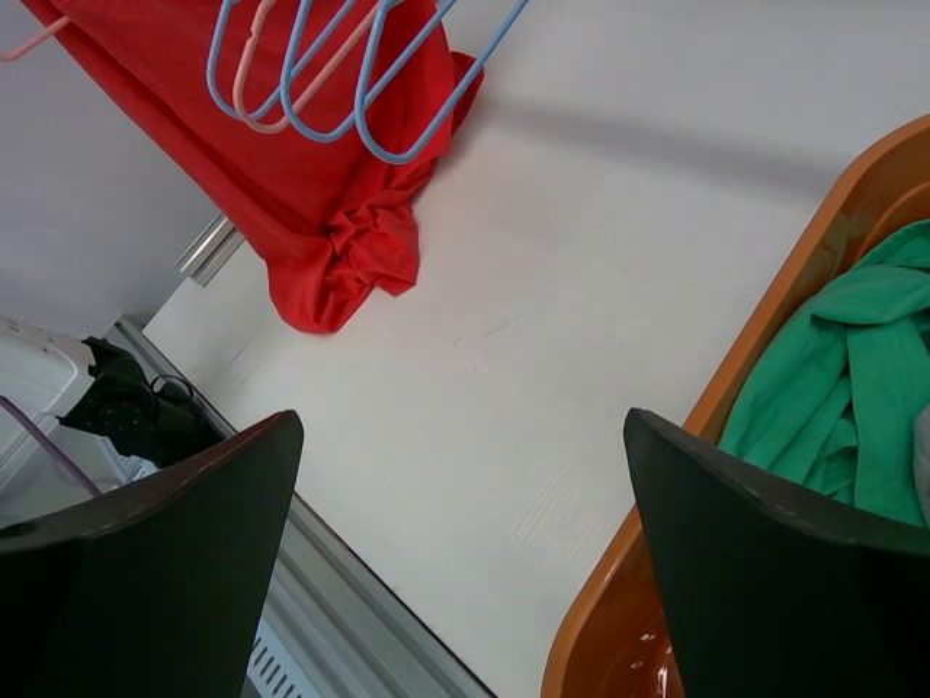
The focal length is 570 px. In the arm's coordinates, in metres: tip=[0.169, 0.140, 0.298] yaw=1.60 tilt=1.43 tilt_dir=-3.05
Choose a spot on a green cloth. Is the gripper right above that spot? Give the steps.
Green cloth: at (831, 400)
Going straight down, the gripper lands at: (643, 585)
Offset right in the image ~ 0.116 m
Offset up in the image ~ 0.054 m
Image right, in the arm's axes = (cos(yaw), sin(yaw)) = (cos(1.60), sin(1.60)) = (-0.029, 1.000)
Image up, in the arm's axes = (-sin(yaw), cos(yaw)) = (-1.000, -0.029)
Move = offset right * image right + offset up * image up = 0.116 * (-0.029, 1.000) + 0.054 * (-1.000, -0.029) = (-0.057, 0.114) m
Target = tip + move = (0.169, 0.140) + (-0.057, 0.114) = (0.112, 0.254) m
Distance to move = sqrt((-0.057)**2 + 0.114**2) = 0.127 m
Lined up (within 0.02 m)? 0.127 >= 0.02, so no
